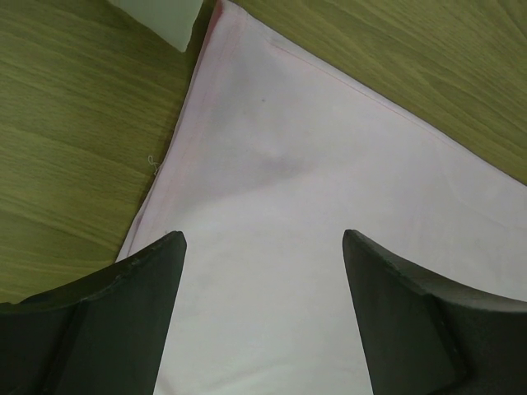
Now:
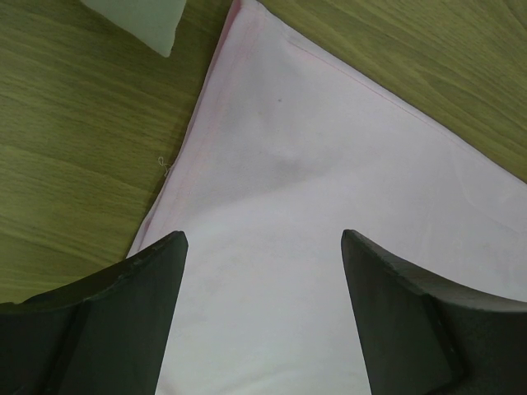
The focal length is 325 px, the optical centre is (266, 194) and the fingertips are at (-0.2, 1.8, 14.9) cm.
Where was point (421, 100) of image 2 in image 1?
[421, 100]
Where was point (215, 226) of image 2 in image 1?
[207, 222]
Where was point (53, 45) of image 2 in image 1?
[77, 39]
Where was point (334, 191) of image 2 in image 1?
[324, 188]
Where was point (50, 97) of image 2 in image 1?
[72, 88]
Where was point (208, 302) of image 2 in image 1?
[202, 297]
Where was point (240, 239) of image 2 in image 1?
[232, 236]
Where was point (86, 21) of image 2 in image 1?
[108, 18]
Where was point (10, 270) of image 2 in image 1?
[27, 252]
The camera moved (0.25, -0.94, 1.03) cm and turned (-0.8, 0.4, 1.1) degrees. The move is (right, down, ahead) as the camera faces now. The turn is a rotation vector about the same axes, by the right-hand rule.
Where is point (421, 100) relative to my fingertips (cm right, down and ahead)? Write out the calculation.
Match in image 1: (421, 100)
Lens distortion: small
Corrected for the turn = (421, 100) rotated by (0.8, -0.4, -1.1) degrees = (417, 92)
Shift in y = 92 − 100 = -8 px, too small to triangulate
Estimated depth ≈ 24.4 cm
Right of the camera = (x − centre x) × depth / focal length = (421 − 266) × 24.4 / 325 = 11.6 cm
Down from the camera = (y − centre y) × depth / focal length = (100 − 194) × 24.4 / 325 = -7.1 cm
From the fingertips = (right, down, depth) − fingertips = (11.6, -7.1, 24.4) − (-0.2, 1.8, 14.9) = (11.8, -8.9, 9.5) cm
Would closing now pinch that exact spot? no
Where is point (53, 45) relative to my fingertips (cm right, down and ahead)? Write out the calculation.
Match in image 1: (77, 39)
Lens distortion: small
Corrected for the turn = (77, 39) rotated by (0.8, -0.4, -1.1) degrees = (70, 36)
Shift in x = 70 − 53 = 17 px
Pixels from centre = 70 − 266 = -196 px
Depth = (focal length × move right − pixels from centre × move ahead) / shift = (325 × 0.25 − (-196) × 1.03) / 17 = (81.25 − (-201.88)) / 17 = 283.13 / 17 = 16.7 cm
Right of the camera = (x − centre x) × depth / focal length = (53 − 266) × 16.7 / 325 = -10.9 cm
Down from the camera = (y − centre y) × depth / focal length = (45 − 194) × 16.7 / 325 = -7.7 cm
From the fingertips = (right, down, depth) − fingertips = (-10.9, -7.7, 16.7) − (-0.2, 1.8, 14.9) = (-10.7, -9.5, 1.8) cm
Would closing now pinch that exact spot? no
